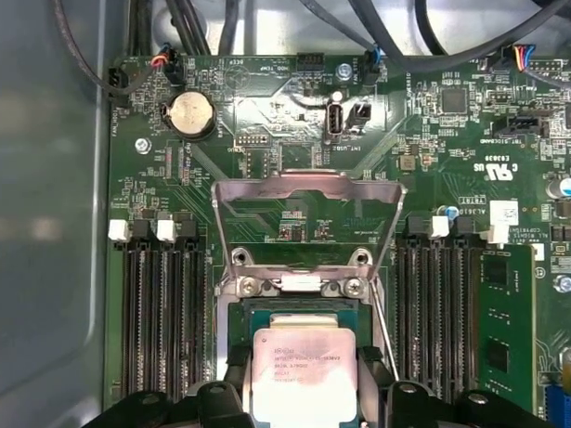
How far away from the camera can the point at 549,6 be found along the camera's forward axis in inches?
6.29

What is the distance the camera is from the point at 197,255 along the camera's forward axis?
168 millimetres

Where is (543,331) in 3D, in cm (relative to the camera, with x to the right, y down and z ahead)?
(11.8, 5.4, 16.7)

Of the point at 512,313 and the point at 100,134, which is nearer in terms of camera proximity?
the point at 512,313

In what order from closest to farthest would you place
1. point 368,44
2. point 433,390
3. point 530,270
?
1. point 530,270
2. point 433,390
3. point 368,44

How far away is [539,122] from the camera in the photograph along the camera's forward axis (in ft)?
0.538

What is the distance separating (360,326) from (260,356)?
46mm

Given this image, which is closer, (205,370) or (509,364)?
(509,364)

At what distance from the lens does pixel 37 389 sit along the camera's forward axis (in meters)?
0.127

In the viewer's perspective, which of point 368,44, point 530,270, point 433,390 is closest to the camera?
point 530,270

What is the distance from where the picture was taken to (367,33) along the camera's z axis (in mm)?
190

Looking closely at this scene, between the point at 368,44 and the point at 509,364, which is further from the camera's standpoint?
the point at 368,44

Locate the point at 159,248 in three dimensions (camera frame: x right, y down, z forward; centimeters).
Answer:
(-5.7, 1.5, 16.4)

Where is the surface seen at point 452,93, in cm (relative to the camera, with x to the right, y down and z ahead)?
(7.9, -5.7, 17.4)

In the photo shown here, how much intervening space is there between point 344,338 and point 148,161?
0.391ft

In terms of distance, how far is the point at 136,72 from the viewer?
0.174m

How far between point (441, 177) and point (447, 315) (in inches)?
2.47

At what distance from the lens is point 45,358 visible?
0.429 ft

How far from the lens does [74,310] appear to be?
0.149m

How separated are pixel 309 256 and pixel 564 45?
0.548ft

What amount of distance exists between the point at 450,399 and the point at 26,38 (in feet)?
0.712

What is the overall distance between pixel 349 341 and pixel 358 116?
98mm

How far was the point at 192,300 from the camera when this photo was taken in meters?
0.167
